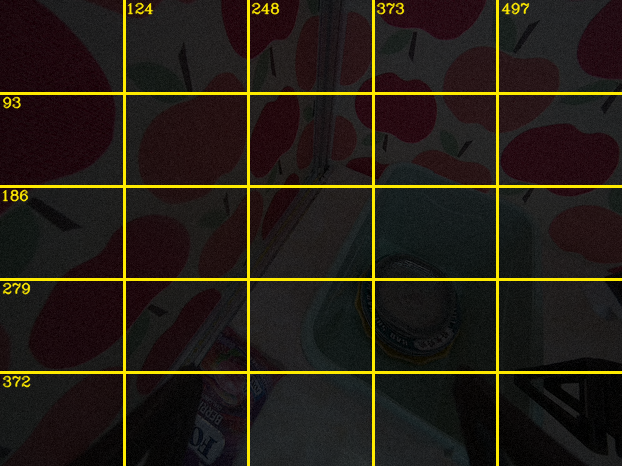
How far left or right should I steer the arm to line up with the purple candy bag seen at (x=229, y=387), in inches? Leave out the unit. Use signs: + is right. -5.5
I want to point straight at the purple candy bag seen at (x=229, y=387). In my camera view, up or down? down
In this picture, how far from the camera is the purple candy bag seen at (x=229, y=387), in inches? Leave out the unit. 15.4
